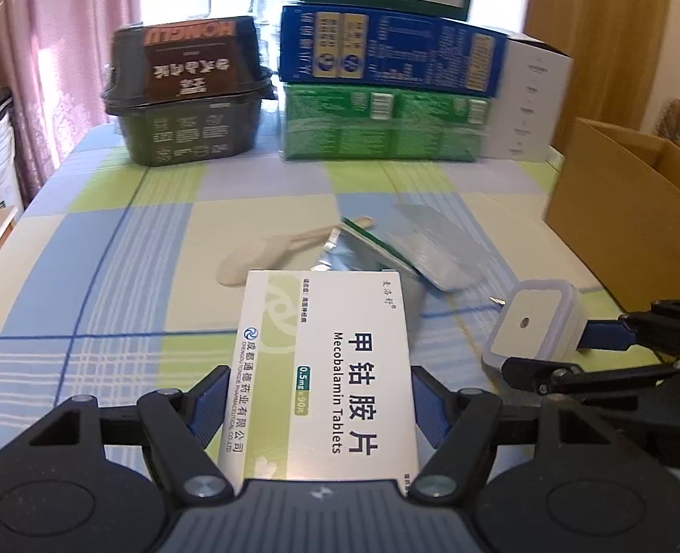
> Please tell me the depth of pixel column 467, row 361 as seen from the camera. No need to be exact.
about 0.25 m
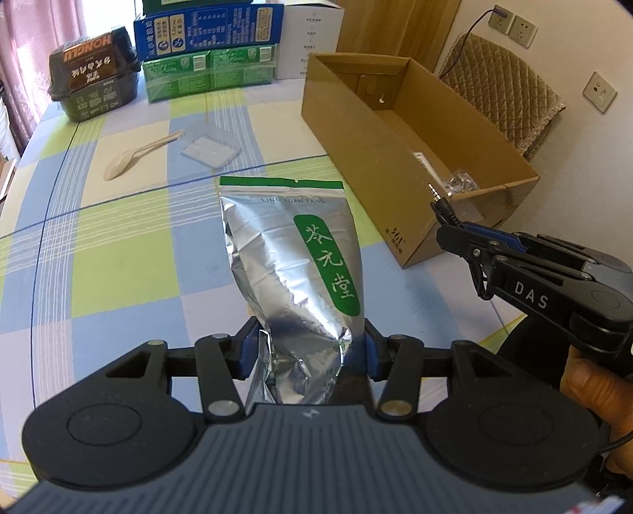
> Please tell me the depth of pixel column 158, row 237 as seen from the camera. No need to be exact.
about 0.32 m
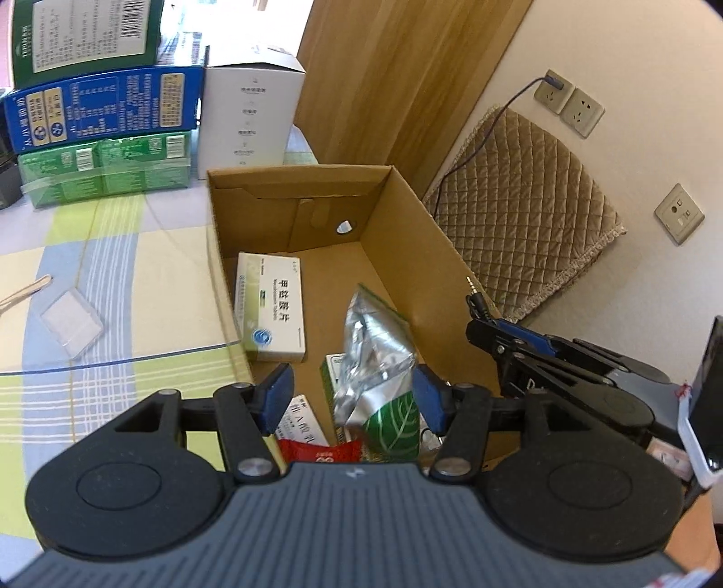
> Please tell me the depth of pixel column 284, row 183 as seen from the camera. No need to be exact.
about 0.32 m
